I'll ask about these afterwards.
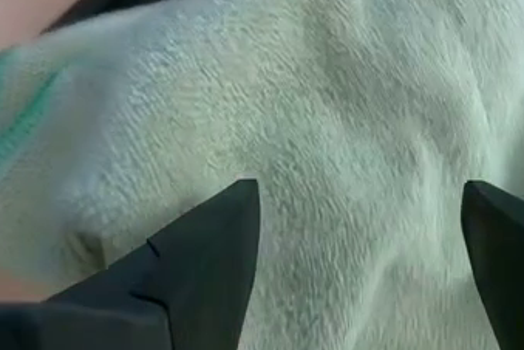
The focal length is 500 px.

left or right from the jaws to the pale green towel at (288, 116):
left
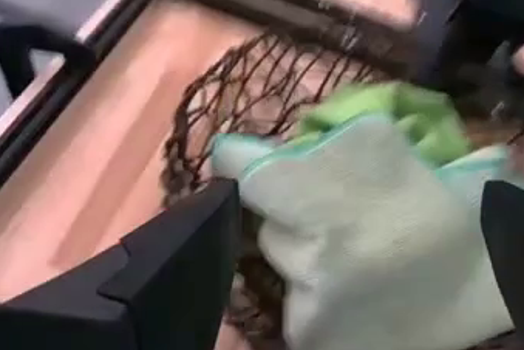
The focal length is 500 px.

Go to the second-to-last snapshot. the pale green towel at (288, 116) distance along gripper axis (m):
0.03
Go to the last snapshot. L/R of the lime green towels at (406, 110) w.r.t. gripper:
right
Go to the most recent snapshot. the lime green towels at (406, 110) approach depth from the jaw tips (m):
0.30
